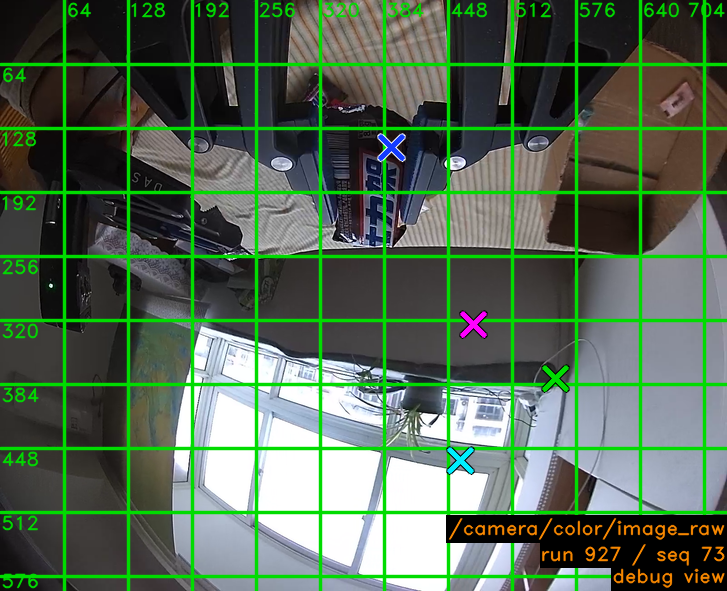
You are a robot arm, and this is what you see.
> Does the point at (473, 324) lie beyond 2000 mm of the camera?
No
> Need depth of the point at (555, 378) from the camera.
634 mm
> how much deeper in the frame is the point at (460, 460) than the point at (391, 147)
1157 mm
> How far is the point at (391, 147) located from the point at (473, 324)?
767 mm
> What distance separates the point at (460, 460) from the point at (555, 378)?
921 mm
